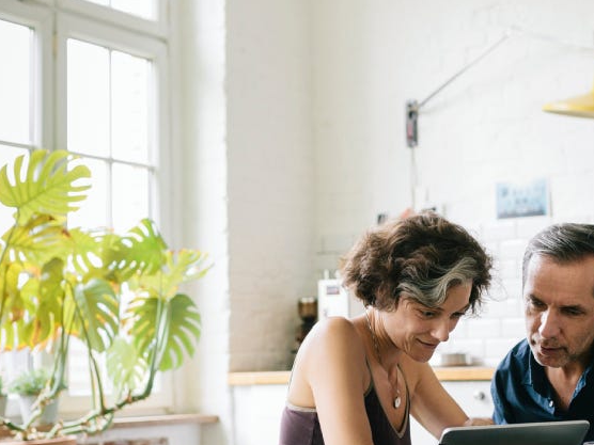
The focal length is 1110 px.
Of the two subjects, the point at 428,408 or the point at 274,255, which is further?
the point at 274,255

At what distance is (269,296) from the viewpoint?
5388 mm

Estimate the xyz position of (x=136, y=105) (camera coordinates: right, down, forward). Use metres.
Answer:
(-0.73, -0.53, 5.16)

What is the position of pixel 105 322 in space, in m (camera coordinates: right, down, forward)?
(-0.66, 0.35, 3.89)

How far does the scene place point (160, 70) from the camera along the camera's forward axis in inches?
207

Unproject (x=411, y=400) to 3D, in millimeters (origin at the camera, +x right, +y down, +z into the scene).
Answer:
(275, 427, 2630)

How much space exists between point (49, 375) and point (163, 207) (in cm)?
125

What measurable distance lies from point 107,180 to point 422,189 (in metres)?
1.58

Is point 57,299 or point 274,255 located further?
point 274,255

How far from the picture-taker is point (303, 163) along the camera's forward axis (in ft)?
18.9

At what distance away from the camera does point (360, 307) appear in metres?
5.07

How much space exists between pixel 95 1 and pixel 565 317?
10.7 ft

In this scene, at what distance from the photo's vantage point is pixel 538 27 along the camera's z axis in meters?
5.32

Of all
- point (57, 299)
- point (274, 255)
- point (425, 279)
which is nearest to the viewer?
point (425, 279)

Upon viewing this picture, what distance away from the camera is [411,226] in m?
2.33

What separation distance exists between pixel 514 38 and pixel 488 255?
3.15 m

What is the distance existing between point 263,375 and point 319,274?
1.01 meters

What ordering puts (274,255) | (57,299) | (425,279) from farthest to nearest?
1. (274,255)
2. (57,299)
3. (425,279)

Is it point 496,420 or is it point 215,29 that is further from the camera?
point 215,29

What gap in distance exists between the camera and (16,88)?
4.53 m

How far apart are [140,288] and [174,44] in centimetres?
159

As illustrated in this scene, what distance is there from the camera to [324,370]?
2.19 metres

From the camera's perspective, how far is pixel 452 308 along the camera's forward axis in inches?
91.6
